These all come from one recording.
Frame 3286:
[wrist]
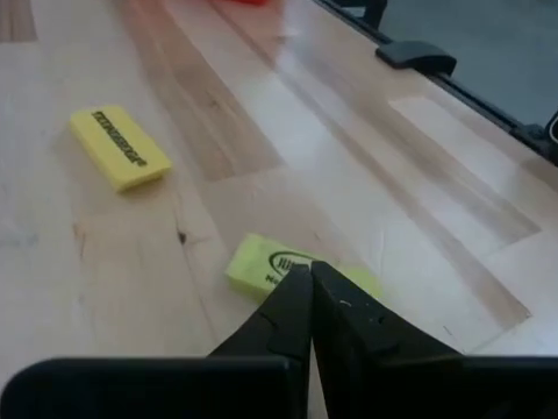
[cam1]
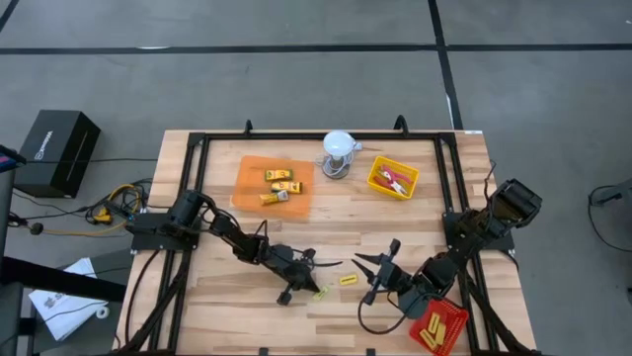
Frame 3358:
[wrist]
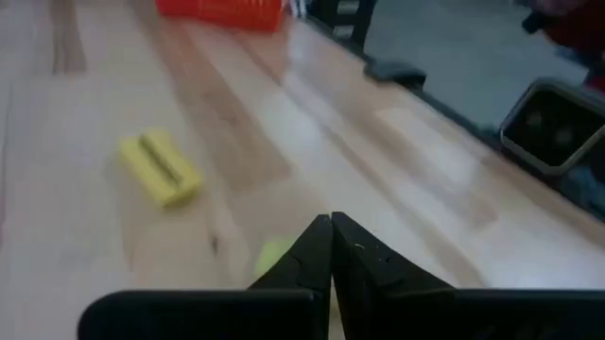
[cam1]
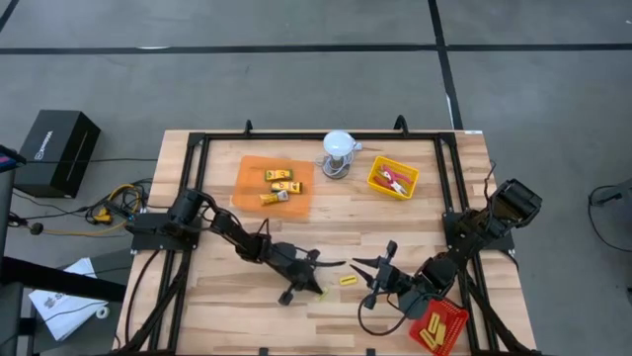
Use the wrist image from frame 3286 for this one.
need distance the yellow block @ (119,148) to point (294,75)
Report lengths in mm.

134 mm

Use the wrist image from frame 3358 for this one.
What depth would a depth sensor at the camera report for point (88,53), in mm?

248 mm

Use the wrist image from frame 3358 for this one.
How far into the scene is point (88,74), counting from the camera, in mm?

224 mm

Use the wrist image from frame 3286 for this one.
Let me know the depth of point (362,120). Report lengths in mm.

213 mm

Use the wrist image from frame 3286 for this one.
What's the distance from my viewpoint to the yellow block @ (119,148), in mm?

150 mm

